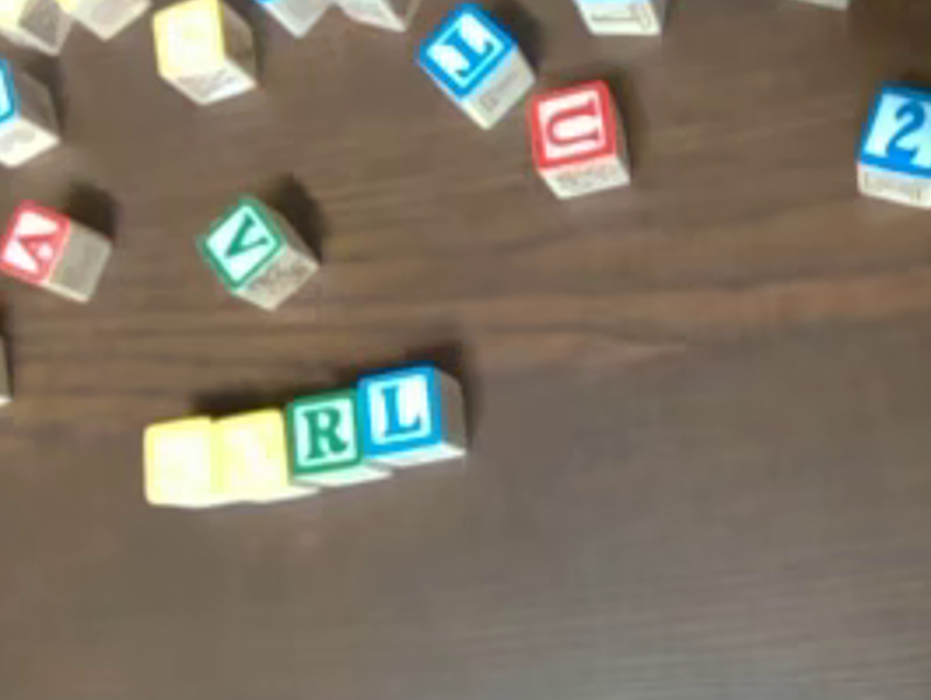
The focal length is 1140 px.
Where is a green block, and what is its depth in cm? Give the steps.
Position in the image: (330, 463)
Opposite edges: (327, 393), (339, 483)
Span in the image = sqrt((339 - 327)^2 + (483 - 393)^2) = 91 px
True span: about 3.4 cm
Depth = focal length * true span / span in the image = 1140 * 3.4 / 91 = 42.6 cm
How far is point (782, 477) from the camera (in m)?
0.408
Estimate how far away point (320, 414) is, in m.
0.425
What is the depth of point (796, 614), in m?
0.399
